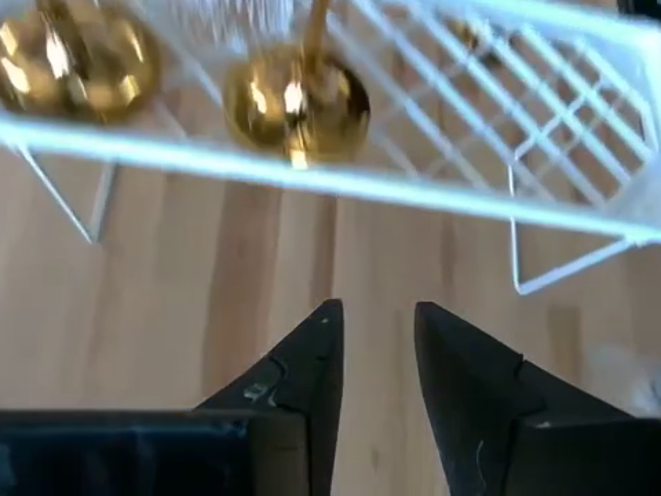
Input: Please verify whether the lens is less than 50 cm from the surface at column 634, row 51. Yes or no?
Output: yes
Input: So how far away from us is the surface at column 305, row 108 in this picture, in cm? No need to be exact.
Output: 20
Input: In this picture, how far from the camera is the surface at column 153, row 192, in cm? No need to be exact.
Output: 34
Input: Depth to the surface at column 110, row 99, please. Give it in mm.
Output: 190
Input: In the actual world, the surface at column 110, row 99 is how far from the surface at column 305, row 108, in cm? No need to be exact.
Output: 8
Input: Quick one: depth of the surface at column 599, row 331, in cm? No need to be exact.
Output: 37
